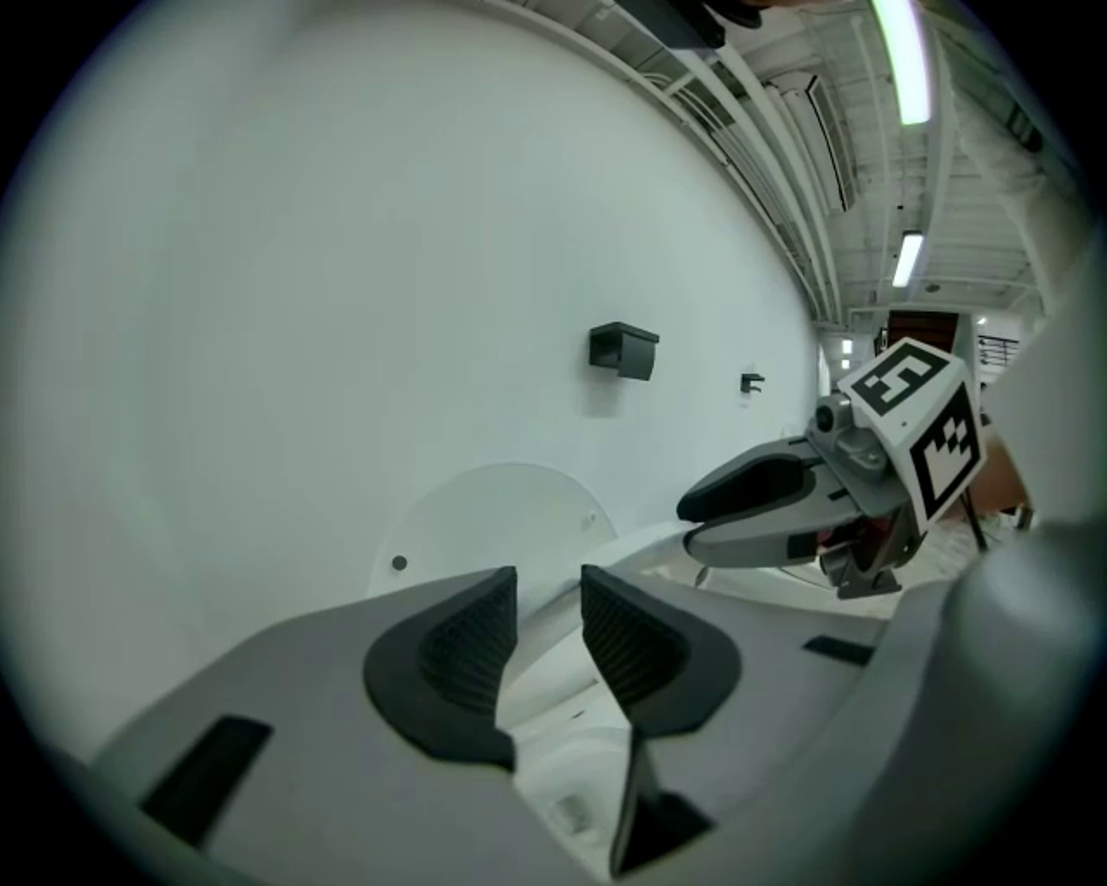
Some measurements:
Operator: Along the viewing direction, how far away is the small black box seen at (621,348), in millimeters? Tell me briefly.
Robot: The camera is separated from the small black box seen at (621,348) by 603 millimeters.
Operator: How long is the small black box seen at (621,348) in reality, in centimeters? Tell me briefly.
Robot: The maximum extent of the small black box seen at (621,348) is roughly 18.5 centimeters.
